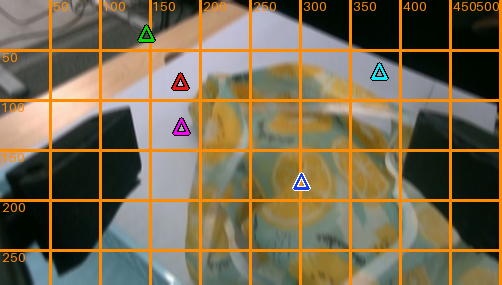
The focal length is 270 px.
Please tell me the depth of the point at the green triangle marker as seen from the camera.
about 161.7 centimeters
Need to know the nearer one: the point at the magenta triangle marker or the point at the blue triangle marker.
the point at the blue triangle marker
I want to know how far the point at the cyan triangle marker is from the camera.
about 50.4 centimeters
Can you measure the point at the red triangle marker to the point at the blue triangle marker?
about 31.7 centimeters
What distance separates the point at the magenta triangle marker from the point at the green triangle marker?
about 149.7 centimeters
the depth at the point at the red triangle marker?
about 42.5 centimeters
